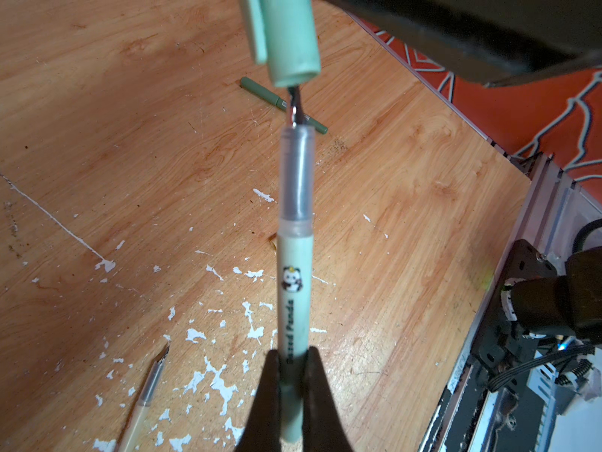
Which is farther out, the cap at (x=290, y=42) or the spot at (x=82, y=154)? As for the cap at (x=290, y=42) and the spot at (x=82, y=154), the farther away is the spot at (x=82, y=154).
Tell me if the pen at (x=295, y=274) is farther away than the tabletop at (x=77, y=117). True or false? False.
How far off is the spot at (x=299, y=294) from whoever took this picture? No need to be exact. The estimated depth of the spot at (x=299, y=294) from the camera is 8 centimetres.
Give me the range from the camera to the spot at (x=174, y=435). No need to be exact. From where the picture was taken, the spot at (x=174, y=435) is about 22 centimetres away.
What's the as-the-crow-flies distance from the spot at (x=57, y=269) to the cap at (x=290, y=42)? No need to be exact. As the crow flies, the spot at (x=57, y=269) to the cap at (x=290, y=42) is 30 centimetres.
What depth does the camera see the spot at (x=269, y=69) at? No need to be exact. The scene depth at the spot at (x=269, y=69) is 6 centimetres.
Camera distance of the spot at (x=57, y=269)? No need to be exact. The distance between the lens and the spot at (x=57, y=269) is 23 centimetres.
